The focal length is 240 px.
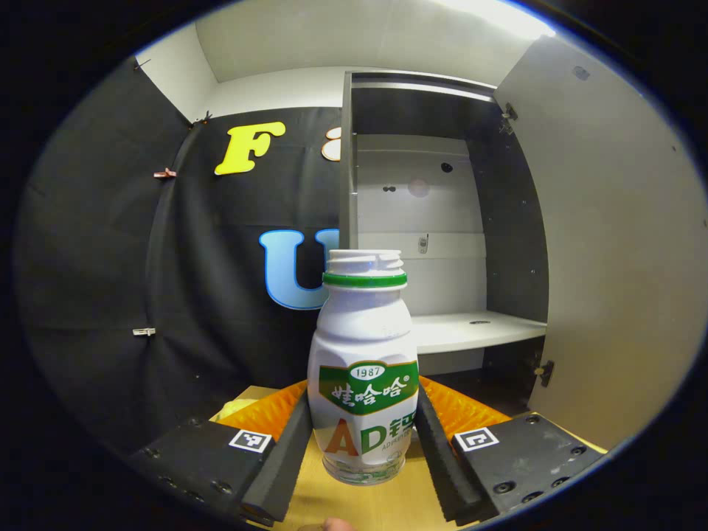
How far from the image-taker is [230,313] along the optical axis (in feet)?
1.67

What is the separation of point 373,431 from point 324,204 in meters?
0.54

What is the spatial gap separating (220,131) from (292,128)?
26.1 centimetres

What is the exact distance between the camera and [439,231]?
0.33 meters

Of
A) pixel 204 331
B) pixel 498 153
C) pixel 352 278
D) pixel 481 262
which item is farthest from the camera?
pixel 204 331

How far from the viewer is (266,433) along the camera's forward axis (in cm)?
7.5

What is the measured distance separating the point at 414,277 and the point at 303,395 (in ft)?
0.82

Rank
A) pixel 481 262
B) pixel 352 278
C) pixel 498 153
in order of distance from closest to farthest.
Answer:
pixel 352 278 → pixel 498 153 → pixel 481 262

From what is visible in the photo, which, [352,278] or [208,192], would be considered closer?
[352,278]

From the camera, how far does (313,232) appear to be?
0.55m

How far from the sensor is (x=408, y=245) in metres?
0.33

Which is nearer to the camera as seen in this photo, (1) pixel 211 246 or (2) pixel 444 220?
(2) pixel 444 220

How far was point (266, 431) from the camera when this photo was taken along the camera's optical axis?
7.7 cm

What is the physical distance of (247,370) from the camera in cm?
50.0

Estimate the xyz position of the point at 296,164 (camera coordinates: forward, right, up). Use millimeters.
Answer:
(563, -154, 304)

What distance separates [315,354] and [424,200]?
0.30 metres

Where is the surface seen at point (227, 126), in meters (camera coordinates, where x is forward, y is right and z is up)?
(0.569, -0.426, 0.524)

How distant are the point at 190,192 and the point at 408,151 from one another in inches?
23.63

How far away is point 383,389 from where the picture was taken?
9.3 cm

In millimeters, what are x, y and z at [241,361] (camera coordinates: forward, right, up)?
(502, -286, -271)

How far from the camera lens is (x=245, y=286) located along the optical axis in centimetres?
51.8

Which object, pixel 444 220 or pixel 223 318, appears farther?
pixel 223 318

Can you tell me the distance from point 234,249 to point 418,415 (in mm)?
560
